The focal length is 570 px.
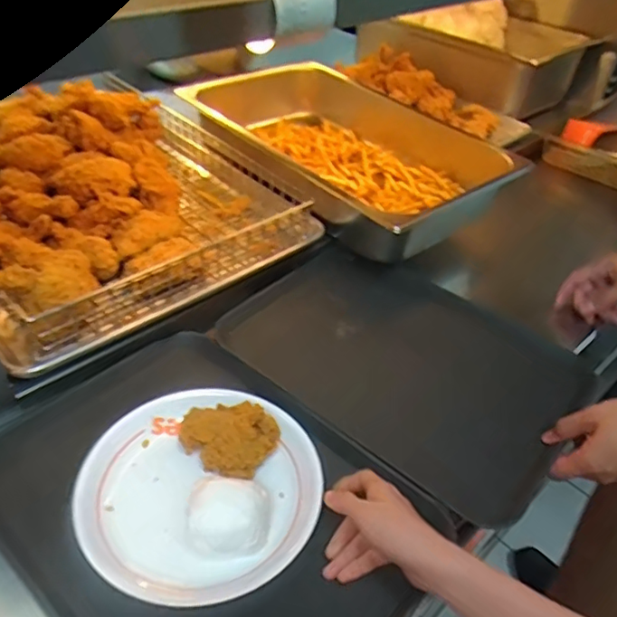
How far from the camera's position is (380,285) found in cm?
82.1

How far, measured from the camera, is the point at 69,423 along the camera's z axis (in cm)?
61.5

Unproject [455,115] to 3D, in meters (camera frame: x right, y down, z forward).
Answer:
(0.292, -0.383, 1.128)

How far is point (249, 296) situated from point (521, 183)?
0.703 metres

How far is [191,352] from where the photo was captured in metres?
0.670

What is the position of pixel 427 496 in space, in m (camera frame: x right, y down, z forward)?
(0.116, 0.183, 0.555)

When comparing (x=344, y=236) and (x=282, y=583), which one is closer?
(x=282, y=583)

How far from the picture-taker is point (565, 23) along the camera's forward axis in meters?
1.228

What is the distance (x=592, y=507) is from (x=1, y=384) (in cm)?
69.0

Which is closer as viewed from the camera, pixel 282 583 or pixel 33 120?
pixel 282 583

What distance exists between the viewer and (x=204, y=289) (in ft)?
2.350

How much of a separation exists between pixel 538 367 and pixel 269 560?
41.5cm

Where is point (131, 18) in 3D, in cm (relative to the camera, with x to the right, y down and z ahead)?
(-40.0, -65.6, 128.6)

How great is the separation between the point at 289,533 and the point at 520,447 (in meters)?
0.365

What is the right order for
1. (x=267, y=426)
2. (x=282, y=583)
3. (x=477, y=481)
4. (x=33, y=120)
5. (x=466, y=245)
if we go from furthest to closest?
(x=466, y=245)
(x=33, y=120)
(x=477, y=481)
(x=282, y=583)
(x=267, y=426)

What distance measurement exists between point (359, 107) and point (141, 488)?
0.777 m

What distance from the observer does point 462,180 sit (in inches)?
38.82

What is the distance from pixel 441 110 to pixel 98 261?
2.431 feet

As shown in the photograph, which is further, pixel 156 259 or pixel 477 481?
pixel 477 481

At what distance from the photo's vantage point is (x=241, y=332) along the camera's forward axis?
83.5 centimetres

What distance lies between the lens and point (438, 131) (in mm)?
953

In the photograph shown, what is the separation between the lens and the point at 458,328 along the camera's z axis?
743 mm

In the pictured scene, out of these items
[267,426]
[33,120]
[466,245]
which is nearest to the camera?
[267,426]
